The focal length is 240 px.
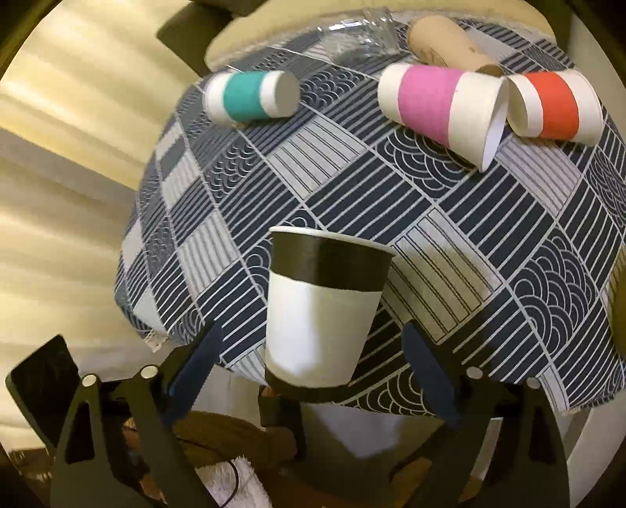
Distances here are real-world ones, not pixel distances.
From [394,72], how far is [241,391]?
2.775 feet

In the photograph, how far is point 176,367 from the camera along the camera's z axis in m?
0.08

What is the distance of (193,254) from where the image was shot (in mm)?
246

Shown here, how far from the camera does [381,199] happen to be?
0.17m

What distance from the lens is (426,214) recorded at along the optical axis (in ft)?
0.51

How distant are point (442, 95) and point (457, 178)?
0.217ft

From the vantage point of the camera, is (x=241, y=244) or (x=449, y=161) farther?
(x=241, y=244)

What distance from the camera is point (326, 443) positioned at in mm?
525

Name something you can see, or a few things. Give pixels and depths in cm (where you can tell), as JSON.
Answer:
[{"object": "teal-banded cup", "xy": [250, 96], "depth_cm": 19.7}, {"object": "black-and-white cup", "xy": [325, 309], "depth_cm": 11.1}, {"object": "brown cup", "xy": [446, 49]}, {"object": "red-banded cup", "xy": [556, 106]}, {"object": "pink-banded cup", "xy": [438, 110], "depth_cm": 11.6}]

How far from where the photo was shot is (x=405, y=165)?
170 millimetres

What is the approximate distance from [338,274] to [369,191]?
9.9 centimetres

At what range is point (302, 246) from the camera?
0.11 metres

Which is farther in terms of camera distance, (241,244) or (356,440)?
(356,440)

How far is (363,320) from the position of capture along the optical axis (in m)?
0.12

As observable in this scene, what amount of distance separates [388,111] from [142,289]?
369 mm

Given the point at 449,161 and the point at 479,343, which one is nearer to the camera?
the point at 479,343

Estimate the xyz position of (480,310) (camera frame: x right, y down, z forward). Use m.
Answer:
(0.111, 0.033, 0.126)

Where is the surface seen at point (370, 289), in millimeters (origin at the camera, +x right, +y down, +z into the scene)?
(29, 15, 115)
